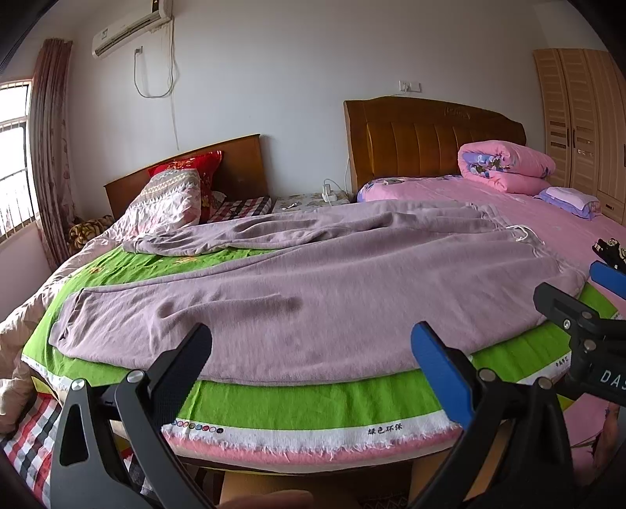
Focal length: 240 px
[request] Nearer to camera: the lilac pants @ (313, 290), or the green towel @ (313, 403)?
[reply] the green towel
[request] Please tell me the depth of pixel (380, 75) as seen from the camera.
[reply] approx. 147.2 centimetres
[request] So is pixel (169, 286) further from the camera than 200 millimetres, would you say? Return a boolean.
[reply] true
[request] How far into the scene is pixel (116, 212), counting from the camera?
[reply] approx. 167.5 centimetres
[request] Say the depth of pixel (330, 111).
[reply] approx. 159.4 centimetres
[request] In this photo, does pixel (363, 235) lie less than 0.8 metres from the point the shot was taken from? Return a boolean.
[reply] true
